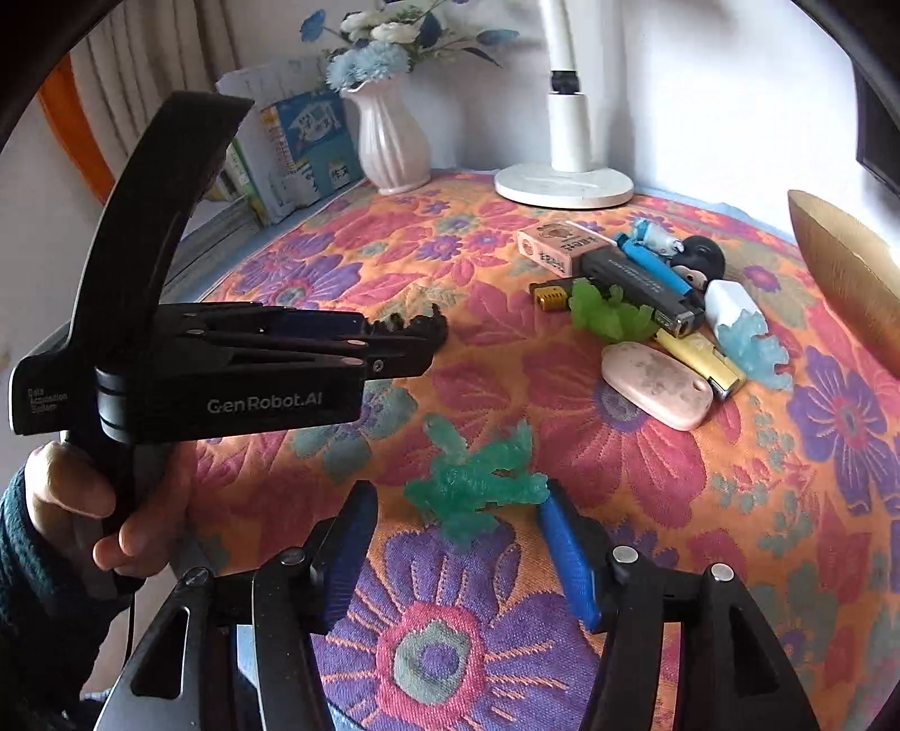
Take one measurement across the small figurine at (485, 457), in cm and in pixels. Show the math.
Actual size ≈ 5.4 cm
Endpoints: (411, 503), (530, 431)
Apparent size = √((530 − 411)² + (503 − 431)²) = 139 px
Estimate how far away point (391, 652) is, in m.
0.090
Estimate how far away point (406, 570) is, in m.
0.109
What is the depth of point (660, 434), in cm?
12.6
